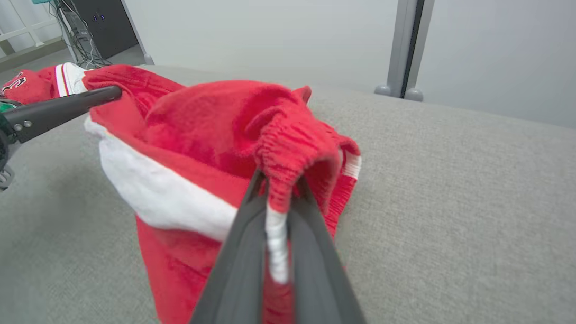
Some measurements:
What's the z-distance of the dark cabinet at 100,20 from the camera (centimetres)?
172.5 cm
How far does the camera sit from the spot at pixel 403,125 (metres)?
0.293 m
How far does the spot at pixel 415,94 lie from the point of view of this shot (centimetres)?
59.3 cm
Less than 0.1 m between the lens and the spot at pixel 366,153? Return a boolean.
False
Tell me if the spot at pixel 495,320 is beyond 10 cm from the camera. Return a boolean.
True
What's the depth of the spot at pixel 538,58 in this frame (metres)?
0.450 m
